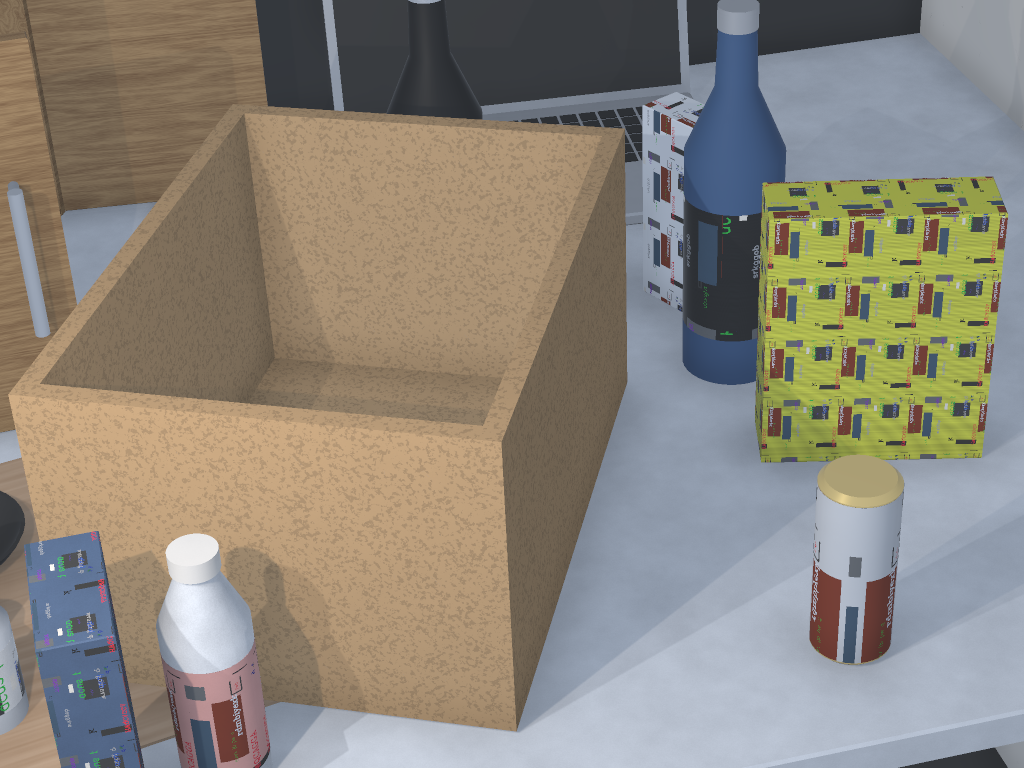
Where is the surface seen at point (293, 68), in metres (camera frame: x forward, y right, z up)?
(1.957, -0.214, 0.310)

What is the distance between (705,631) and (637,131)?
28.24 inches

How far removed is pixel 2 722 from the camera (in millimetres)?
1253

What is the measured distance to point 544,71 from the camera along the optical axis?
6.396 feet

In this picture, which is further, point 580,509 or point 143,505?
point 580,509

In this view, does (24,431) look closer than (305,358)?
Yes

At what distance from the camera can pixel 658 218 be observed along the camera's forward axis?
163.0 cm

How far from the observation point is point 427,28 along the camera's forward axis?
1506 millimetres

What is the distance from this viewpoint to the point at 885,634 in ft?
4.18

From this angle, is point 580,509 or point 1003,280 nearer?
point 580,509

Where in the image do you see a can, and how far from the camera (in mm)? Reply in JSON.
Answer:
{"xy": [855, 558], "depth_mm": 1231}

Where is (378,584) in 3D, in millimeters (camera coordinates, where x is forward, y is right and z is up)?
(1199, -80, -121)

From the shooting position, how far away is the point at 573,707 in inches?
49.62

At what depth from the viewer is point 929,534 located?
1.39 m

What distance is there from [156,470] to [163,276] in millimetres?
218

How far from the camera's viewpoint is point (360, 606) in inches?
47.73

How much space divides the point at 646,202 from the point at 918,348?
1.014 feet

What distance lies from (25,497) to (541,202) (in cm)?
43.8
